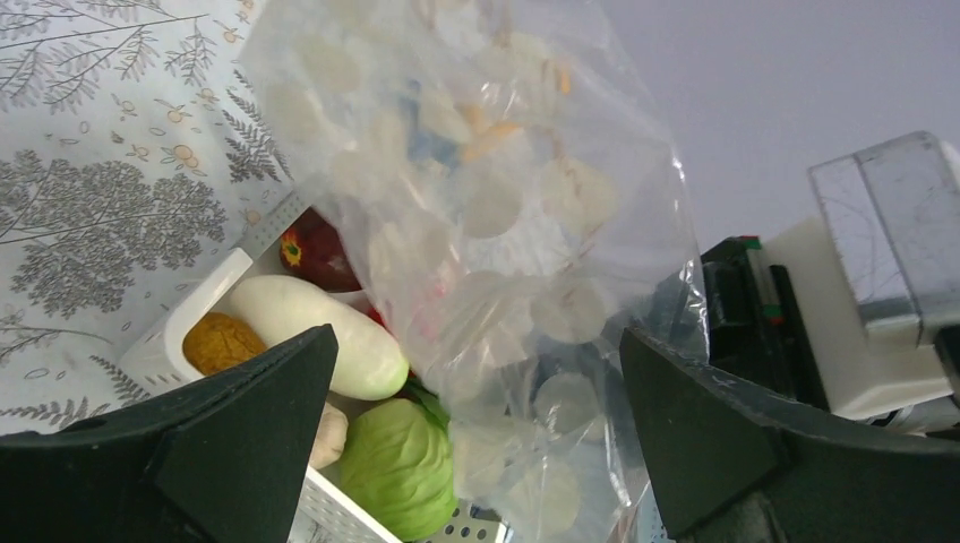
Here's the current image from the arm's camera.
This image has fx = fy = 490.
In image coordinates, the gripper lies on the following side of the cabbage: right.
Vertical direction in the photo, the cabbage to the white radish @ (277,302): up.
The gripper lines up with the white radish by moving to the left.
